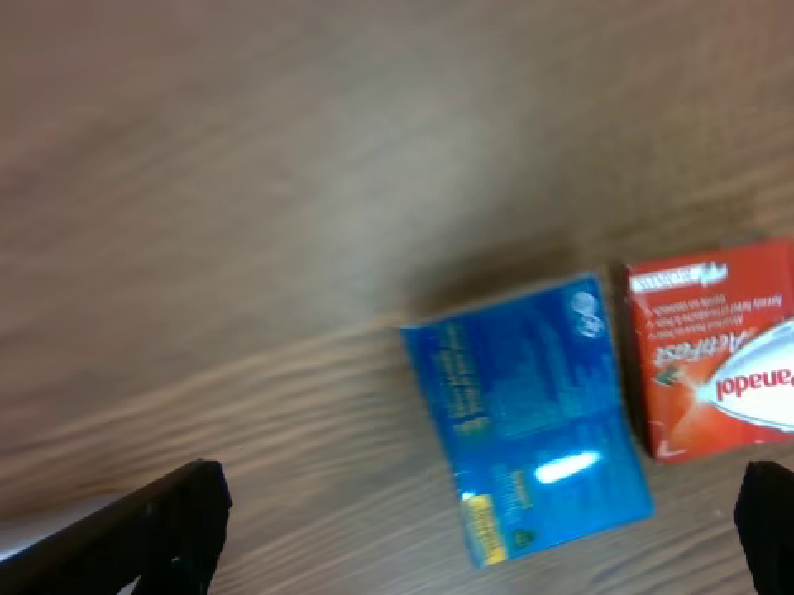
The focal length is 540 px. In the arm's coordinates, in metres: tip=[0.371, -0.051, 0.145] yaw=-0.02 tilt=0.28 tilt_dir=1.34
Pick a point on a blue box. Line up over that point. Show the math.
Blue box: pixel (515, 357)
Where the gripper would land: (457, 338)
Error right in the picture ≈ 0.023 m
Error up in the picture ≈ -0.008 m
Picture right, in the arm's axes = (cos(yaw), sin(yaw)) = (cos(-0.02), sin(-0.02)) = (1.000, -0.020)
Picture up, in the arm's axes = (-sin(yaw), cos(yaw)) = (0.020, 1.000)
Move = error right · picture right + error up · picture up = 0.023 · (1.000, -0.020) + (-0.008) · (0.020, 1.000) = (0.023, -0.008) m
Target = tip + move = (0.371, -0.051) + (0.023, -0.008) = (0.394, -0.059) m
Distance to move = √(0.023² + (-0.008)²) = 0.024 m
Already lined up (within 0.02 m)? 0.024 ≥ 0.02, so no
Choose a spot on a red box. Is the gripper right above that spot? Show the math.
Red box: pixel (713, 298)
Where the gripper would land: (457, 338)
Error right in the picture ≈ 0.104 m
Error up in the picture ≈ 0.016 m
Picture right, in the arm's axes = (cos(yaw), sin(yaw)) = (cos(-0.02), sin(-0.02)) = (1.000, -0.020)
Picture up, in the arm's axes = (-sin(yaw), cos(yaw)) = (0.020, 1.000)
Move = error right · picture right + error up · picture up = 0.104 · (1.000, -0.020) + 0.016 · (0.020, 1.000) = (0.104, 0.014) m
Target = tip + move = (0.371, -0.051) + (0.104, 0.014) = (0.475, -0.037) m
Distance to move = √(0.104² + 0.014²) = 0.105 m
Lined up (within 0.02 m)? 0.105 ≥ 0.02, so no
